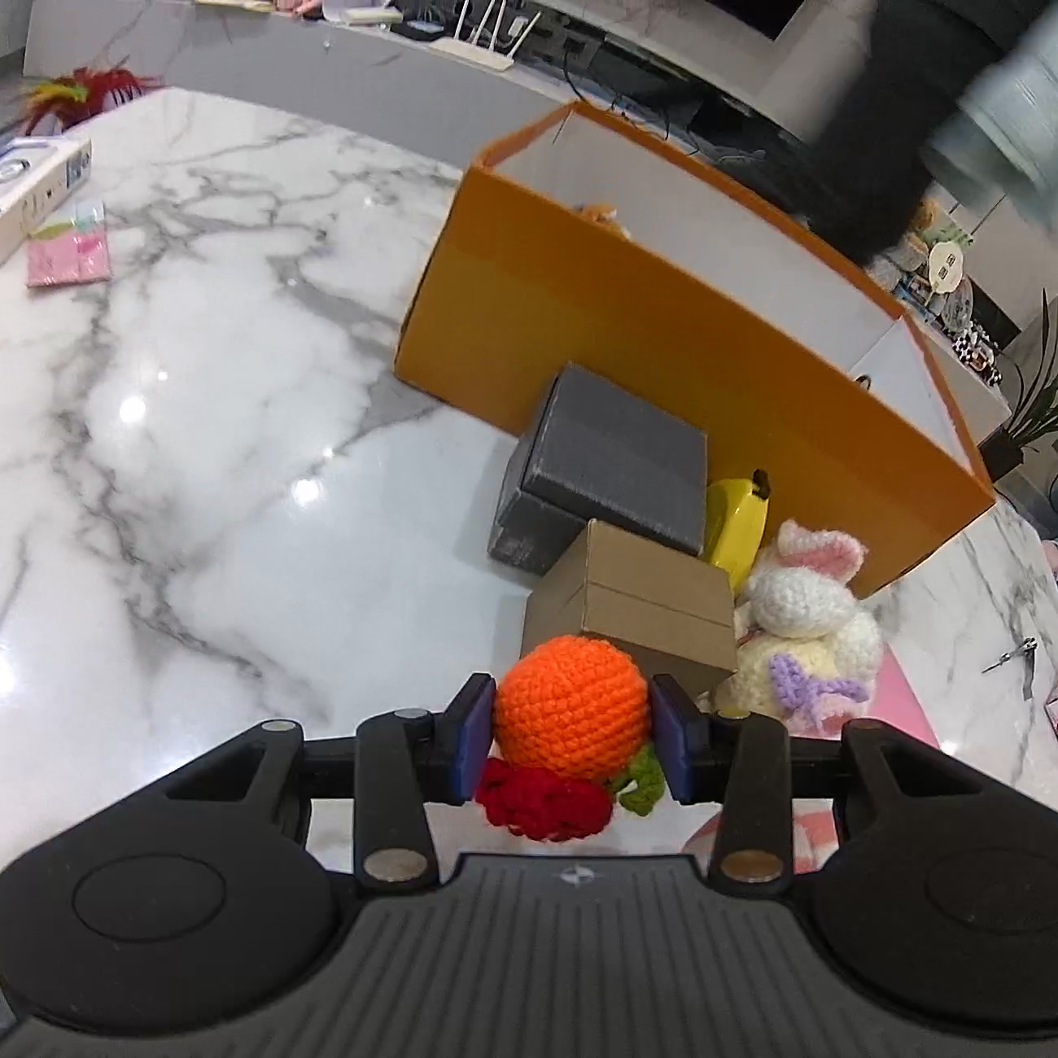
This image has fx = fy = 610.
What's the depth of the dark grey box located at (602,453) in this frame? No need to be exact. approx. 22cm
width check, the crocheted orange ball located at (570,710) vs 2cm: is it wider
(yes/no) yes
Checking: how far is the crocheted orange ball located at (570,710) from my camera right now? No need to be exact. approx. 12cm
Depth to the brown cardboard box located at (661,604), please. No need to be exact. approx. 19cm
